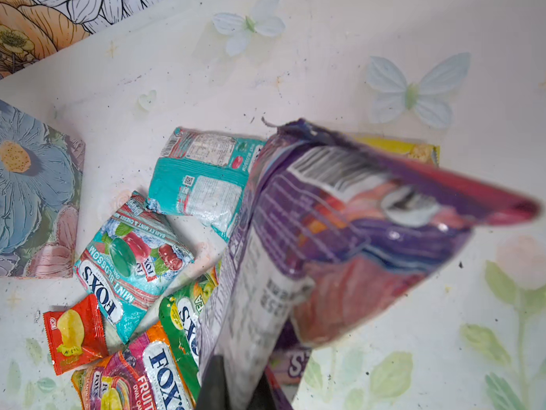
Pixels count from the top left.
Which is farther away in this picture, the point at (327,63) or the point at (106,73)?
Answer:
The point at (106,73).
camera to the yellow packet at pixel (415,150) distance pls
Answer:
Roughly 295 mm.
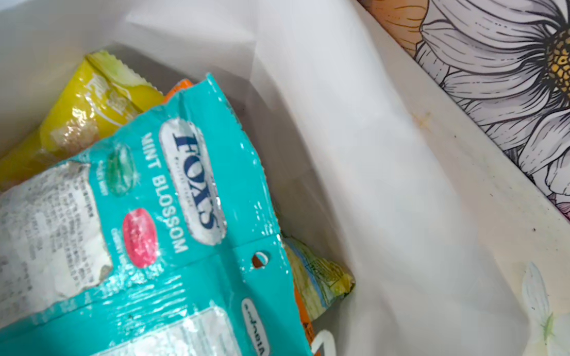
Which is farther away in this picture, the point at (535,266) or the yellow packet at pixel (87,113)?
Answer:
The point at (535,266).
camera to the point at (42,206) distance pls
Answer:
Roughly 163 mm.
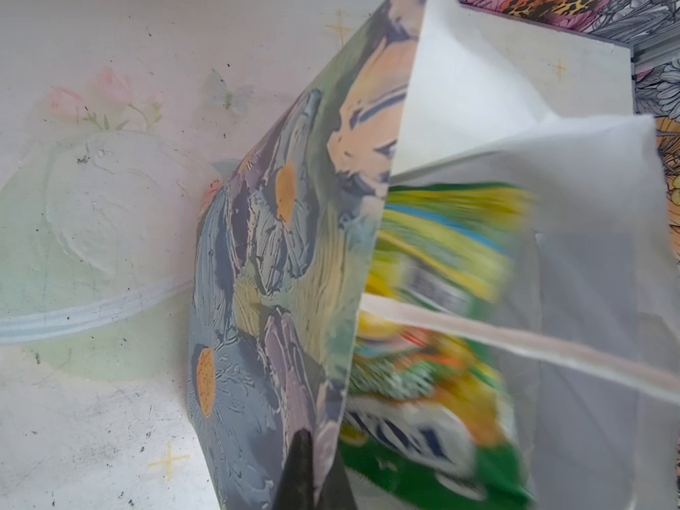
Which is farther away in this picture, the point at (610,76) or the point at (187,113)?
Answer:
The point at (610,76).
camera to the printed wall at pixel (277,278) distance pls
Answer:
Roughly 105 mm.
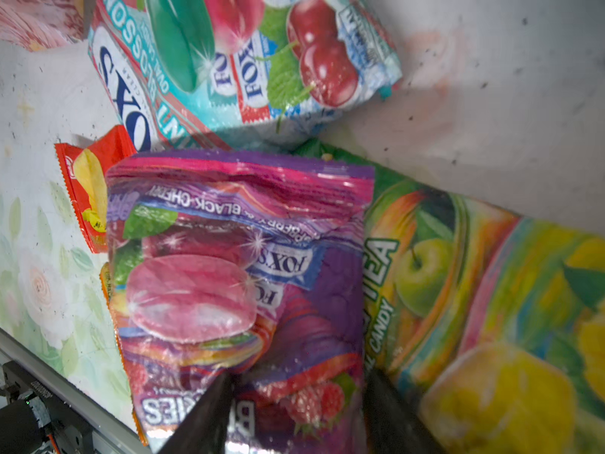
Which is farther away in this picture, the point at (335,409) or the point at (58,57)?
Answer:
The point at (58,57).
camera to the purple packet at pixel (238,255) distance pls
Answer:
Roughly 81 mm.
